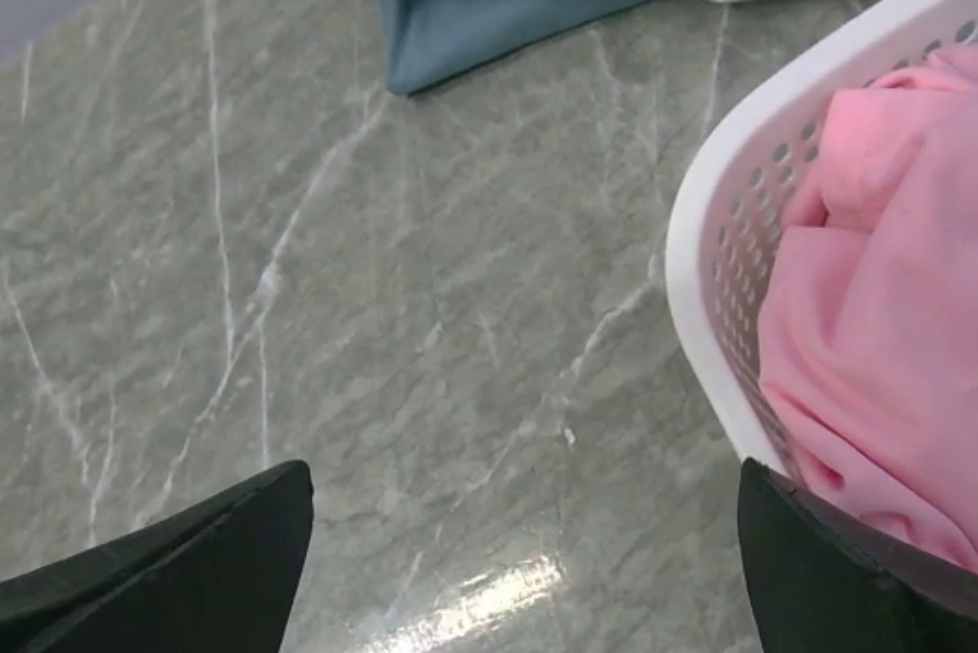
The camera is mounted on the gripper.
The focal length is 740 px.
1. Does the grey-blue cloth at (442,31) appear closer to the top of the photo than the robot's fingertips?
yes
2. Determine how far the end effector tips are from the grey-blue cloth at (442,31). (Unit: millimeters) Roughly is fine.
296
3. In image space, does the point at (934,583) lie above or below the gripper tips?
below
